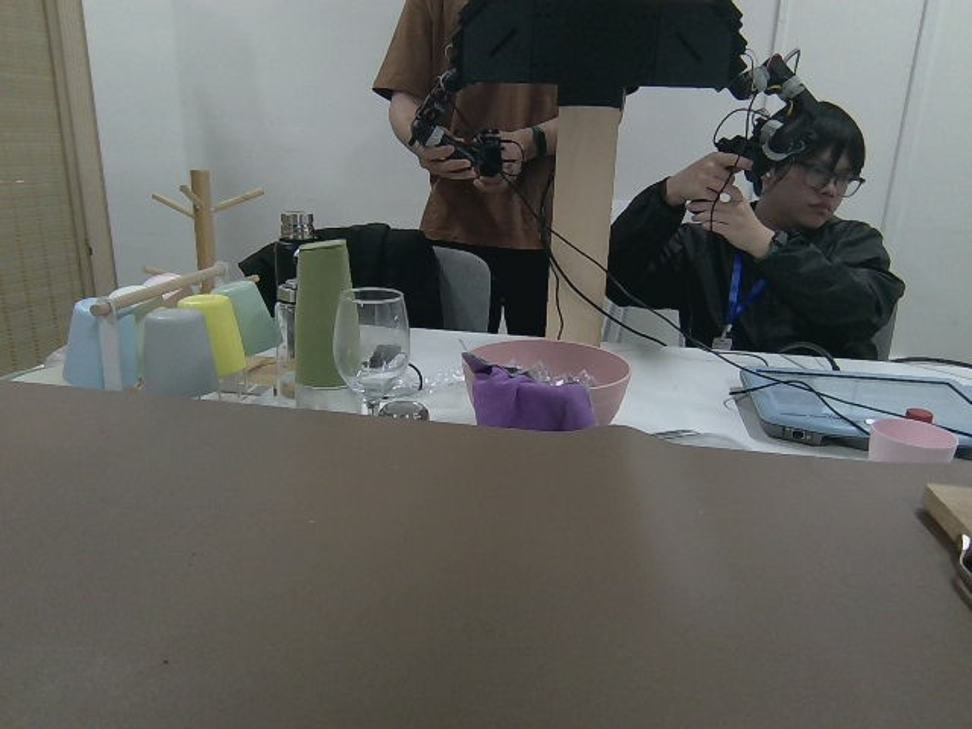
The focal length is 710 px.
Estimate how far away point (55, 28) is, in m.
1.637
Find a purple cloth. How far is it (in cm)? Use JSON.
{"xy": [508, 398], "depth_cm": 72.4}
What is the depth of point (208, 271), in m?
0.875
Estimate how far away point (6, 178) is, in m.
1.577
